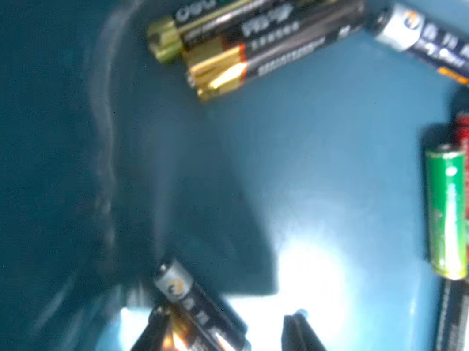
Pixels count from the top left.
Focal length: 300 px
> Report the depth value at the green battery.
A) 0.055 m
B) 0.091 m
B
> I'd like the real length of the green battery, please.
A) 0.081 m
B) 0.042 m
B
